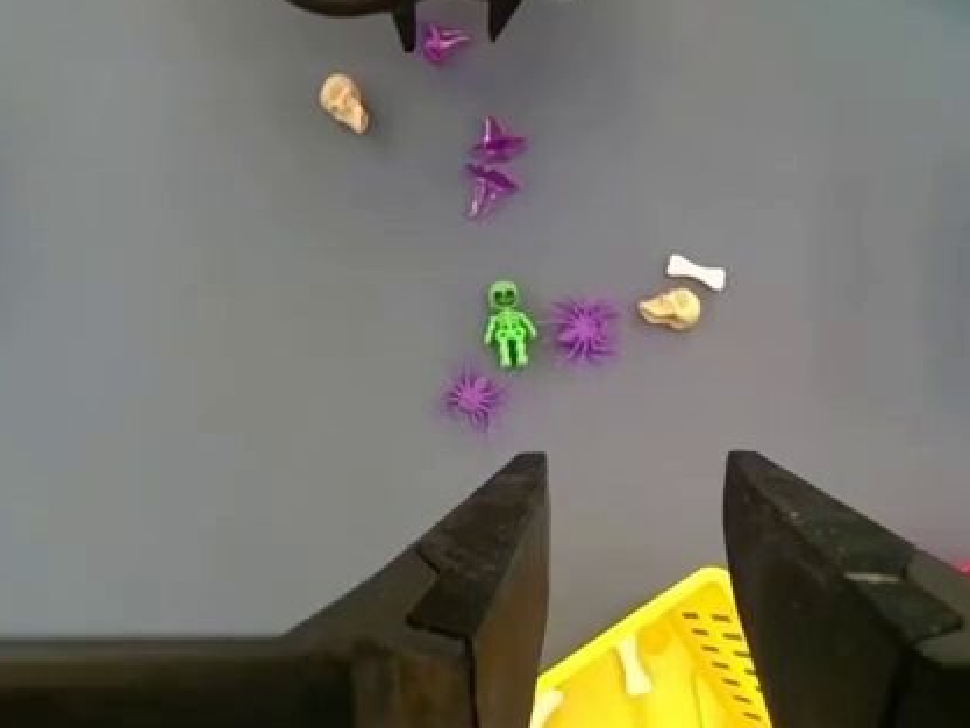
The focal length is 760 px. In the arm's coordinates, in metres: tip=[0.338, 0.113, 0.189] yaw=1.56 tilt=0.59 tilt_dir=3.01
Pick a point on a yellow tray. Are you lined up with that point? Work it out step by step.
Yellow tray: pixel (638, 694)
Going straight down, the gripper lands at: (561, 522)
Gap right in the picture: about 0.030 m
Gap up in the picture: about -0.064 m
Picture right, in the arm's axes = (cos(yaw), sin(yaw)) = (cos(1.56), sin(1.56)) = (0.011, 1.000)
Picture up, in the arm's axes = (-sin(yaw), cos(yaw)) = (-1.000, 0.011)
Move = gap right * picture right + gap up * picture up = 0.030 * (0.011, 1.000) + (-0.064) * (-1.000, 0.011) = (0.064, 0.029) m
Target = tip + move = (0.338, 0.113) + (0.064, 0.029) = (0.402, 0.142) m
Distance to move = sqrt(0.064^2 + 0.029^2) = 0.070 m
Lined up (within 0.02 m)? 0.070 >= 0.02, so no
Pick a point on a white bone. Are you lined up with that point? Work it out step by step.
White bone: pixel (694, 273)
Going straight down, the gripper lands at: (561, 522)
Gap right in the picture: about 0.056 m
Gap up in the picture: about 0.103 m
Picture right, in the arm's axes = (cos(yaw), sin(yaw)) = (cos(1.56), sin(1.56)) = (0.011, 1.000)
Picture up, in the arm's axes = (-sin(yaw), cos(yaw)) = (-1.000, 0.011)
Move = gap right * picture right + gap up * picture up = 0.056 * (0.011, 1.000) + 0.103 * (-1.000, 0.011) = (-0.102, 0.057) m
Target = tip + move = (0.338, 0.113) + (-0.102, 0.057) = (0.236, 0.170) m
Distance to move = sqrt((-0.102)^2 + 0.057^2) = 0.117 m
Lined up (within 0.02 m)? 0.117 >= 0.02, so no
